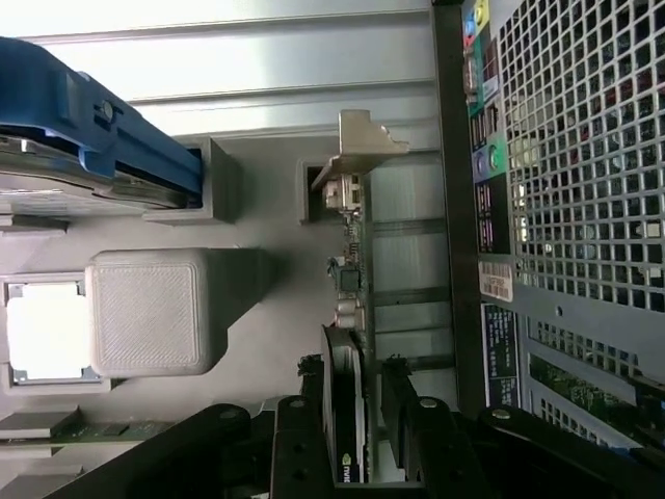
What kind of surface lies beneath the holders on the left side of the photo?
A flat grey surface
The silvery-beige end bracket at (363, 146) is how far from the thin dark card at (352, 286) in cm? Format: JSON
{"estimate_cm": 6.5}
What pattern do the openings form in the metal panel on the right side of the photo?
A grid of square holes
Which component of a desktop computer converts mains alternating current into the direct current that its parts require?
The power supply unit
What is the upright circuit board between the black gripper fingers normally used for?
Processing and outputting computer graphics
